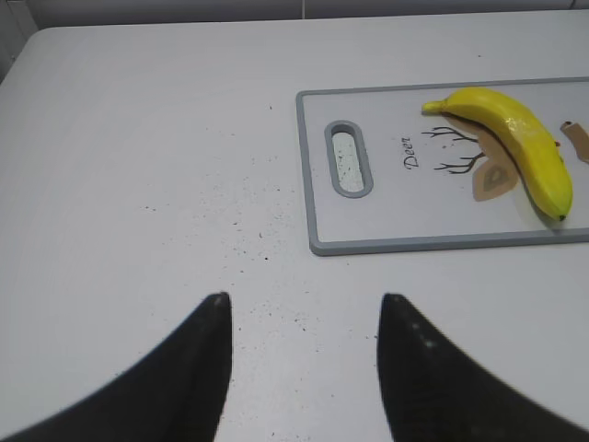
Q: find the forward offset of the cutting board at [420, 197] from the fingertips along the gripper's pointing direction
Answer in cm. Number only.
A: 29.3
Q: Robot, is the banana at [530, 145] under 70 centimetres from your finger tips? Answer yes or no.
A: Yes
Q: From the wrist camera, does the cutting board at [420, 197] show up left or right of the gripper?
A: right
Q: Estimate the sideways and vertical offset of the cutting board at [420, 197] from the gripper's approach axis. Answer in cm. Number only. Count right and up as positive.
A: [10.9, -6.4]
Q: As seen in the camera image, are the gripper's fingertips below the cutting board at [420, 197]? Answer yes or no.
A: Yes
